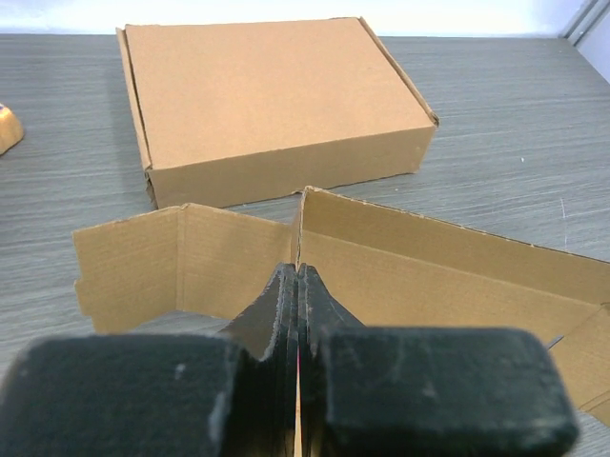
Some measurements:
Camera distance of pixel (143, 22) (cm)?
46.6 centimetres
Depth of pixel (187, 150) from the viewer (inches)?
11.2 inches
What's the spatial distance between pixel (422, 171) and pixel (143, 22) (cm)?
39.1 centimetres
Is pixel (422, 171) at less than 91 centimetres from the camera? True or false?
True
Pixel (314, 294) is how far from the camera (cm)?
10.9 centimetres
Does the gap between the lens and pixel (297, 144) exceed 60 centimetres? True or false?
False
